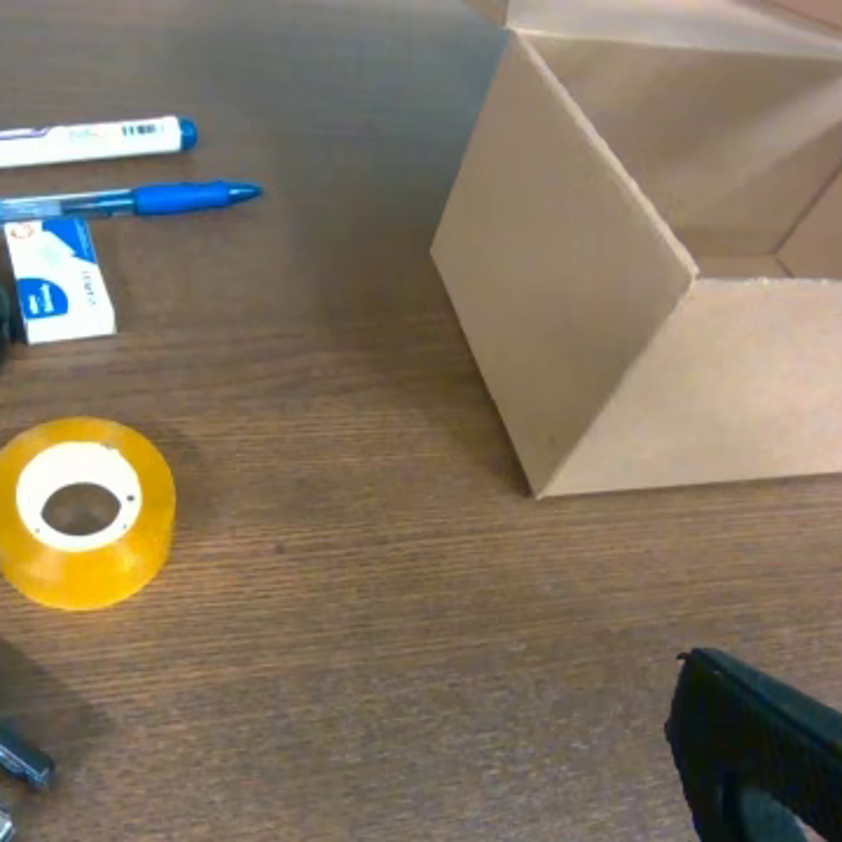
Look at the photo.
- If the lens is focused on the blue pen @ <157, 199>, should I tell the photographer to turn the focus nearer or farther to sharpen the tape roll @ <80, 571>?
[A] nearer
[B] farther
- A
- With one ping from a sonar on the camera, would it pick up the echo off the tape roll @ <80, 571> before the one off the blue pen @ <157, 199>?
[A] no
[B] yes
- B
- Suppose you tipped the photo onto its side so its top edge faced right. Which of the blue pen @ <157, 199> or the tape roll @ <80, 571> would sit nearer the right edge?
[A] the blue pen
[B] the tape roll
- A
